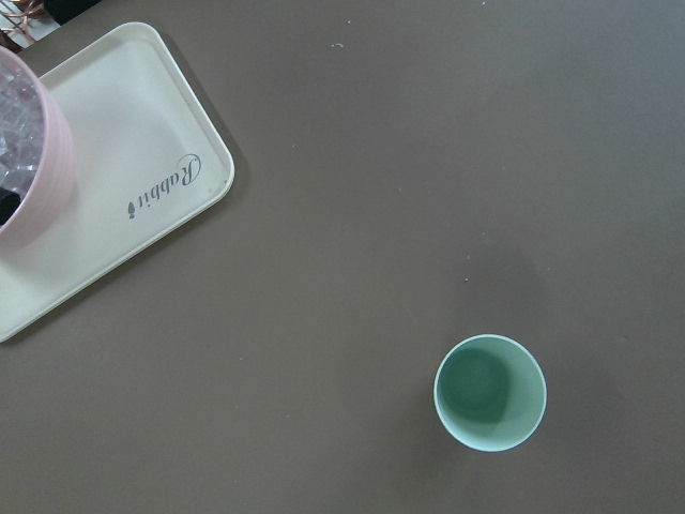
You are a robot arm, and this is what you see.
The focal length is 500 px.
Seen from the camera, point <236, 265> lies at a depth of 18 in.
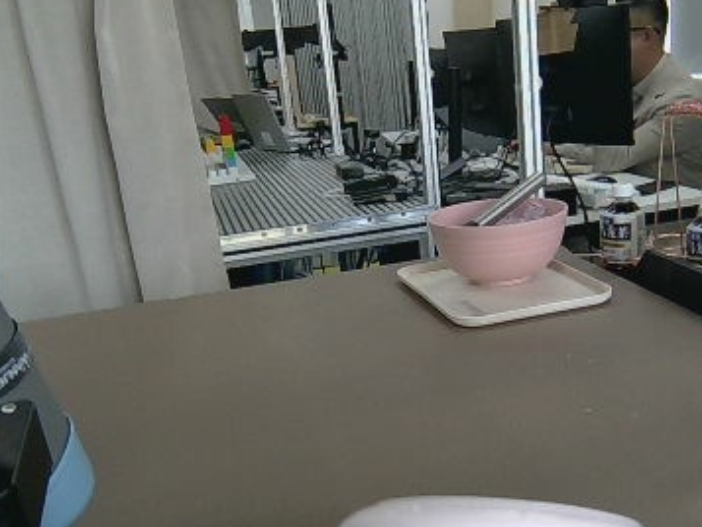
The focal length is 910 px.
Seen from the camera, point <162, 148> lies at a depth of 75 in.
